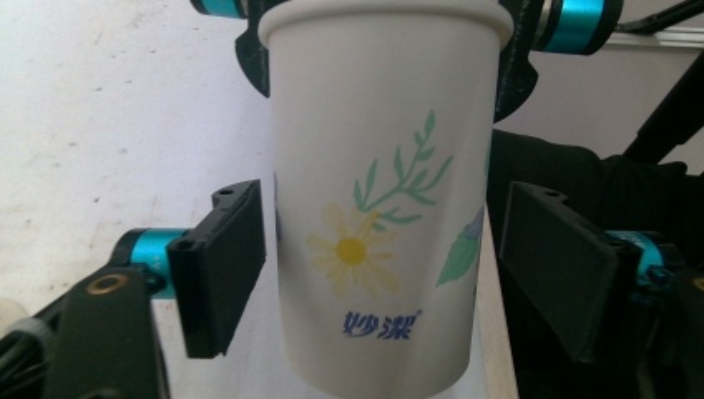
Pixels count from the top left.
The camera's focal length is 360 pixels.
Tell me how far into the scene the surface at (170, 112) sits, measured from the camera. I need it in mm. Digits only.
221
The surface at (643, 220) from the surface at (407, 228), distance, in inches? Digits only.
14.4
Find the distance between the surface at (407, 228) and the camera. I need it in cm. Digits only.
6.6
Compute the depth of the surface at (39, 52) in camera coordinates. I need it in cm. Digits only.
24.7
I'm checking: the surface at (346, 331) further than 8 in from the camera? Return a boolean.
False
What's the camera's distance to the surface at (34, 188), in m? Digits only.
0.201
